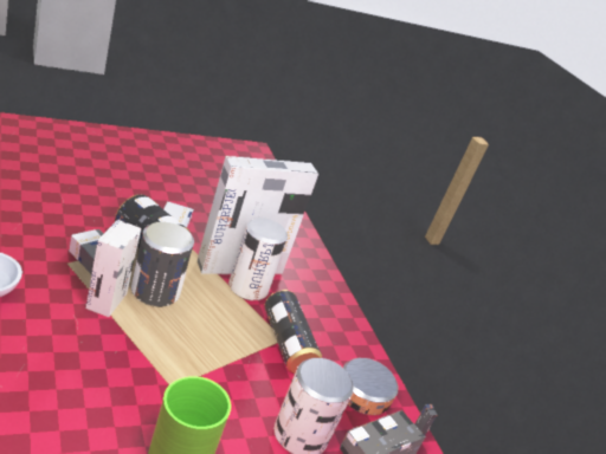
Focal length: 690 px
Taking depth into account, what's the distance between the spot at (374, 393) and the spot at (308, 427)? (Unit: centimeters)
15.2 centimetres
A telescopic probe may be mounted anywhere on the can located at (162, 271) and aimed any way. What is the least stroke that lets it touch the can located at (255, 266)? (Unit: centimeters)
8.6 centimetres
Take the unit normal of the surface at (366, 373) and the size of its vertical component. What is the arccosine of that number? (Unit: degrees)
0°
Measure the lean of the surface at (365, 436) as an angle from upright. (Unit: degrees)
90°
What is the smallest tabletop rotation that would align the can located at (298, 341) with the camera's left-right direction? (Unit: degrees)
72°
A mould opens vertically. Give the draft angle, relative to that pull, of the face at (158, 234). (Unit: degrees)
90°
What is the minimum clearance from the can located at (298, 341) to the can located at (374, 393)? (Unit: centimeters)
3.2 centimetres
